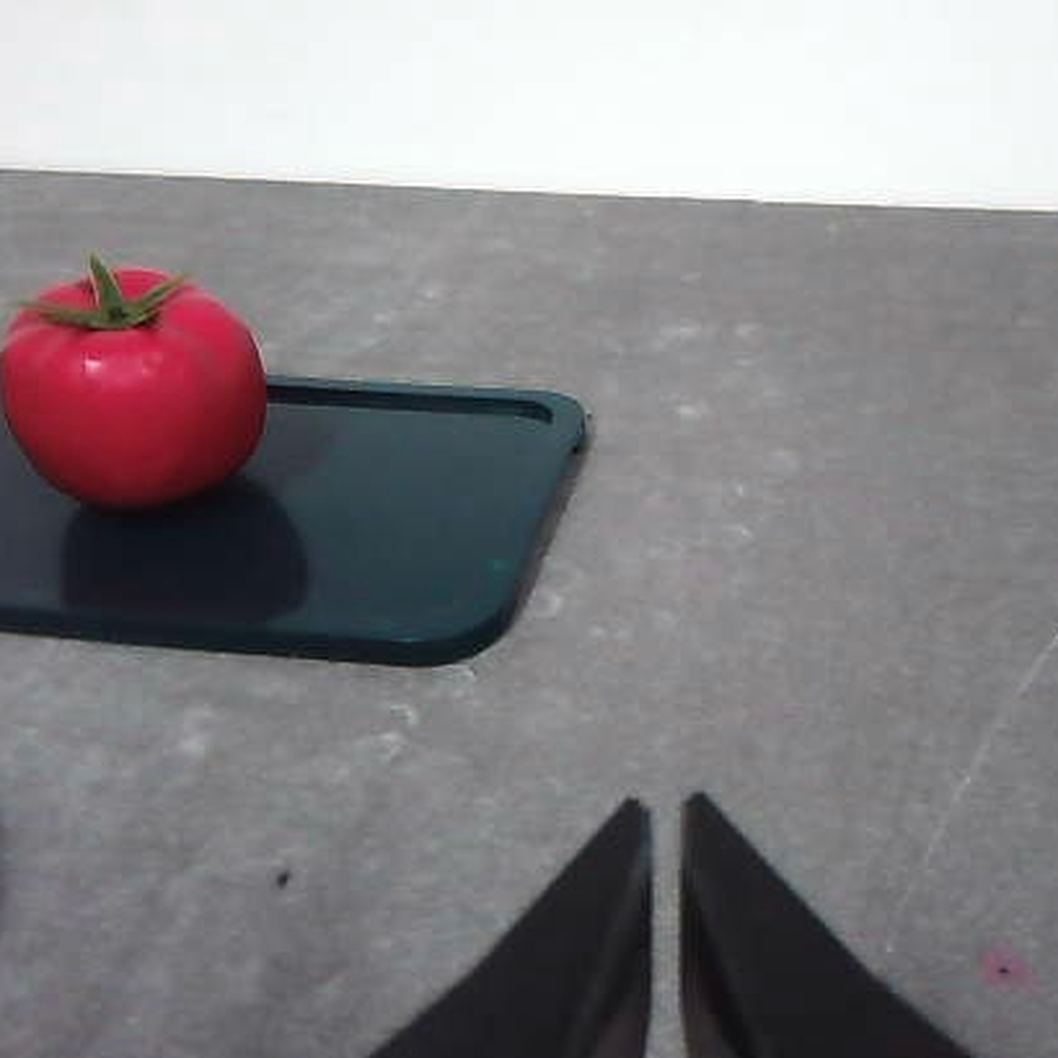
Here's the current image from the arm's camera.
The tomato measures 0.077 m across.
